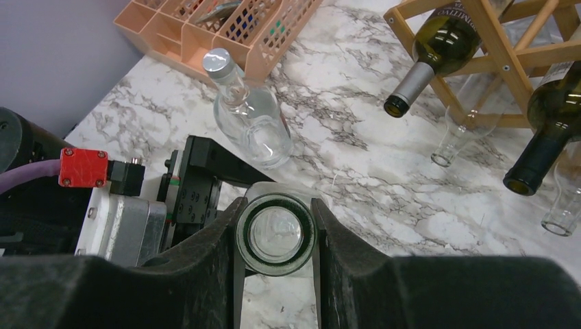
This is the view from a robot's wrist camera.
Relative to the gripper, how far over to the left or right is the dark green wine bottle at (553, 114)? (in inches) 11.0 right
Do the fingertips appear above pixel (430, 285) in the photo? yes
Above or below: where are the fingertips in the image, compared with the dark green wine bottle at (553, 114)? below
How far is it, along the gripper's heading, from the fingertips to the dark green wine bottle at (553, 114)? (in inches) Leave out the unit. 6.2
